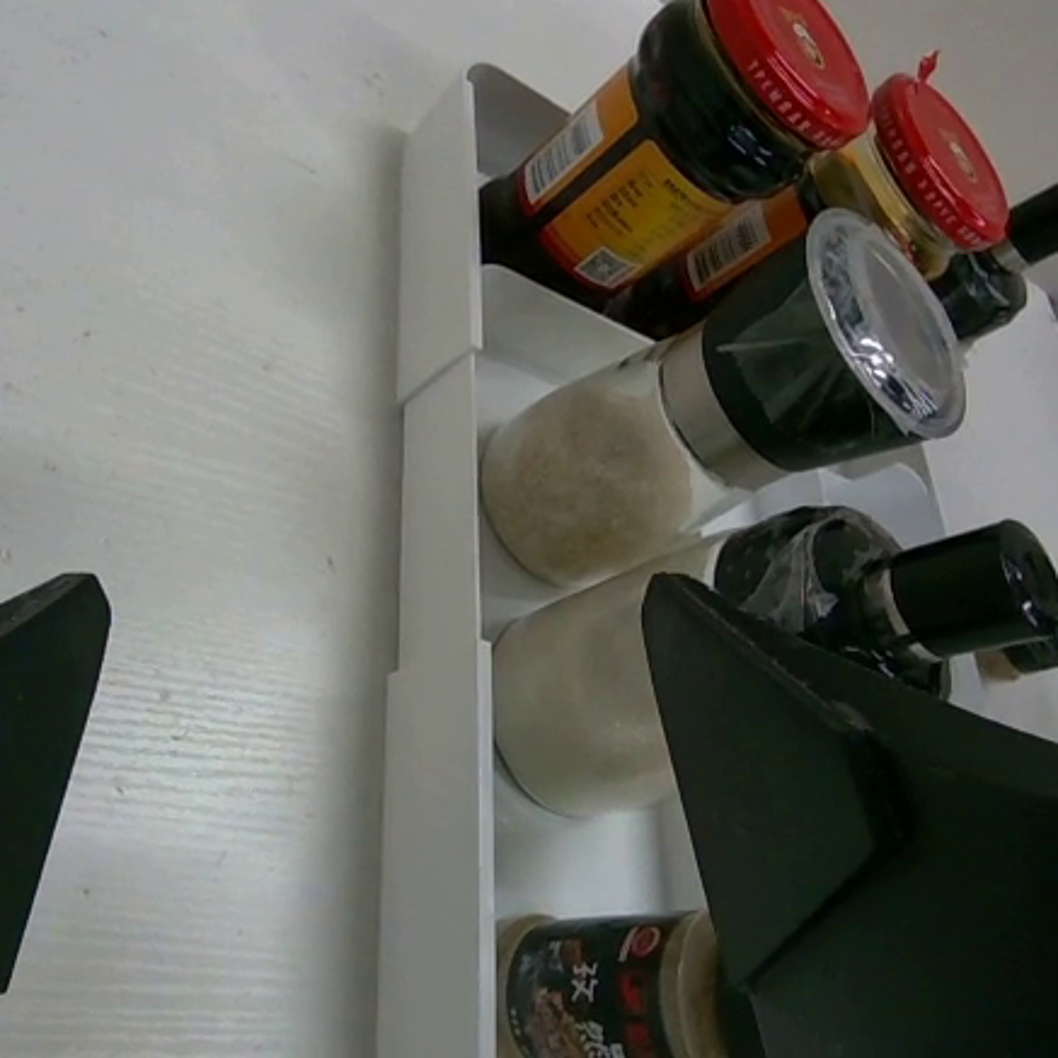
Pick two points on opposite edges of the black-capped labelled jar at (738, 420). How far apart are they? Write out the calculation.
True size ~ 13.8 cm
Edge pixels: (521, 564), (931, 293)
Size in pixels = sqrt((931 - 521)**2 + (564 - 293)**2) = 491 px
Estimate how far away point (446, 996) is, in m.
0.211
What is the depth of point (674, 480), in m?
0.265
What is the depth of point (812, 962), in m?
0.089
